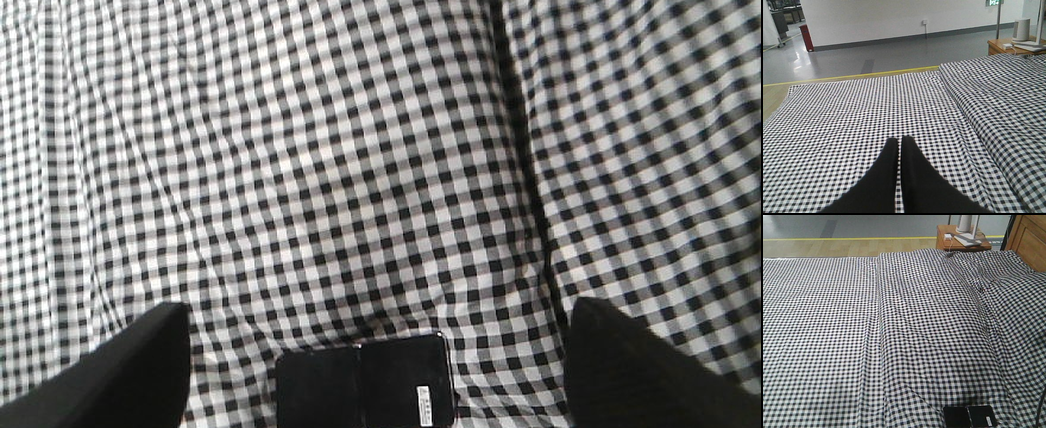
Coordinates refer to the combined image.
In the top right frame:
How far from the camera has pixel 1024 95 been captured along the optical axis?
2.913 ft

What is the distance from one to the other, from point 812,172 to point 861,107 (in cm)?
43.9

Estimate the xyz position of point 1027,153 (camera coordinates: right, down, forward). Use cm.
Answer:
(35.2, 15.1, 60.4)

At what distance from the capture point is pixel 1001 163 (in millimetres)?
645

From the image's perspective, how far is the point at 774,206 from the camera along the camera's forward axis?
653 millimetres

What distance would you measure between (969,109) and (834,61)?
3278 millimetres

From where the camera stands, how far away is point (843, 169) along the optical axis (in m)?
0.749

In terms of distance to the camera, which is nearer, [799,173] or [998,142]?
[998,142]

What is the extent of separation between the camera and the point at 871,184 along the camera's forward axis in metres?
0.083

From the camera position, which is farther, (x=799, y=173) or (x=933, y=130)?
(x=933, y=130)

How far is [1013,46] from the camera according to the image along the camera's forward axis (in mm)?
1715

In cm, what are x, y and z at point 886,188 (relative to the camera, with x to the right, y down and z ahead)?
(-0.5, 3.3, 8.1)

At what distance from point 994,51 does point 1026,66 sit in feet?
2.674

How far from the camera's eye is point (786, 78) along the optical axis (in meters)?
3.317

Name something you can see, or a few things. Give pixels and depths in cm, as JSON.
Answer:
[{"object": "bed", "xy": [851, 133], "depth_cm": 94.2}]

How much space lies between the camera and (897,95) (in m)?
1.204

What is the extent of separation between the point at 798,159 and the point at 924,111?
21.74 inches

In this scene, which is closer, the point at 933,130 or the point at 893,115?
the point at 933,130
